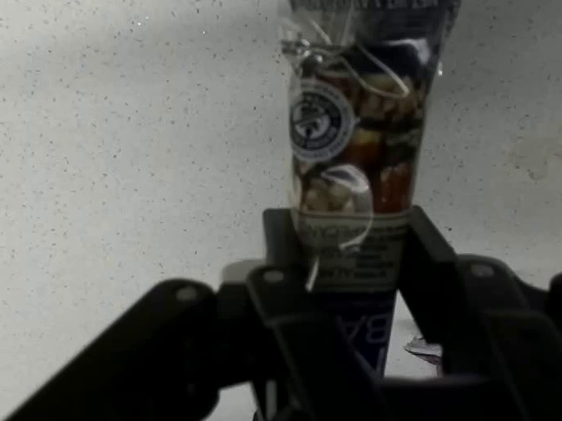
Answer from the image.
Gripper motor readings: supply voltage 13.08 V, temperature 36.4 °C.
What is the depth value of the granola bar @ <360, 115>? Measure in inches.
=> approx. 5.2 inches
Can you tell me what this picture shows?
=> A black robotic gripper is around a wrapped snack bar with a clear window showing nuts, above a pale speckled surface.
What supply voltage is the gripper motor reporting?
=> The gripper motor reports a supply voltage of 13.08 V.
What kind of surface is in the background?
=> A pale, speckled surface.
